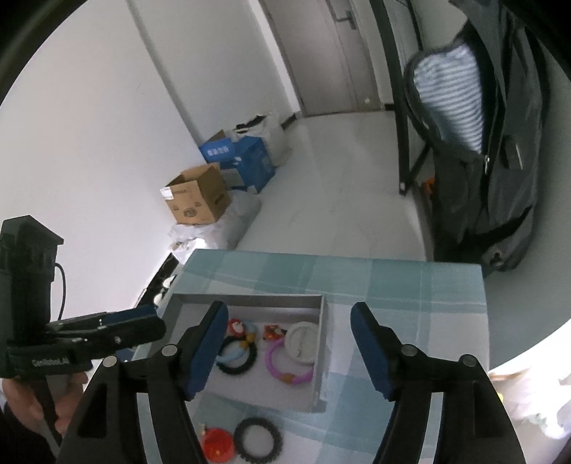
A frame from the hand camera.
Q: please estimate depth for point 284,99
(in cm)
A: ~202.3 cm
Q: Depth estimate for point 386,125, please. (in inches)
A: ~60.6 in
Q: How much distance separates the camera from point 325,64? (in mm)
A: ~1698 mm
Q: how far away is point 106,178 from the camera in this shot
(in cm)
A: ~73.0 cm
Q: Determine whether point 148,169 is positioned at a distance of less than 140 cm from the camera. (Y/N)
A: Y
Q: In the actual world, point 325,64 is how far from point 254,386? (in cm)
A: ~238.9 cm
